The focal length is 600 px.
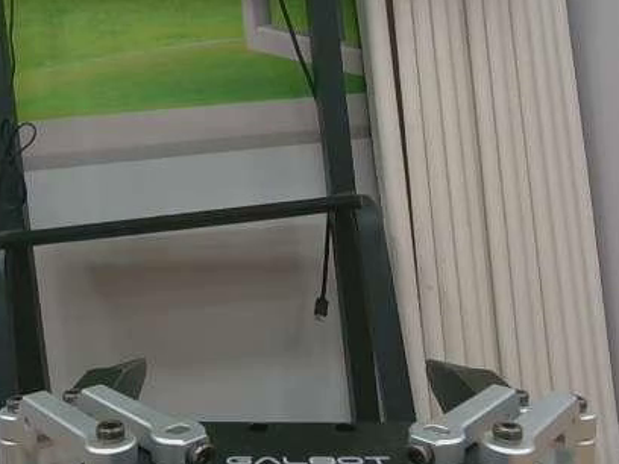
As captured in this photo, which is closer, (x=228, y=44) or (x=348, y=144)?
(x=348, y=144)

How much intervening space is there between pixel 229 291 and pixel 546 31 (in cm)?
71.8

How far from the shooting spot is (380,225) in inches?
33.82

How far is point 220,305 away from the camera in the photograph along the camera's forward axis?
107.3 centimetres

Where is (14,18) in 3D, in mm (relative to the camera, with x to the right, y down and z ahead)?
(-505, -365, 973)

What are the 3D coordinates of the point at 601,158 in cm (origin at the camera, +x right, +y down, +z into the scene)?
(50.9, -12.8, 108.2)

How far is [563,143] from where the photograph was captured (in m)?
1.065

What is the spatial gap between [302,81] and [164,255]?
0.407m

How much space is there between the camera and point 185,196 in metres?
1.053

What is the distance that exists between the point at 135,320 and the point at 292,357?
0.295 m

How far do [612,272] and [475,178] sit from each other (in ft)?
1.013

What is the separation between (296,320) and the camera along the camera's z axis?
1.109m

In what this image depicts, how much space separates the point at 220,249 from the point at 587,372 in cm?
68.3

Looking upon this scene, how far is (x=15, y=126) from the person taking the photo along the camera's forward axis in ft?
2.857

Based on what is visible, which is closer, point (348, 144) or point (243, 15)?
point (348, 144)

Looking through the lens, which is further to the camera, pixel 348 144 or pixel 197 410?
pixel 197 410

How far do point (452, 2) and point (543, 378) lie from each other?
661mm

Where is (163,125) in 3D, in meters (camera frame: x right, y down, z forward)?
(-0.261, -0.189, 1.039)

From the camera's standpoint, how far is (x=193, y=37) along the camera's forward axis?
1.048 metres

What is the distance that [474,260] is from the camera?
1026 mm

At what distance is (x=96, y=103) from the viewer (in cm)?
100.9
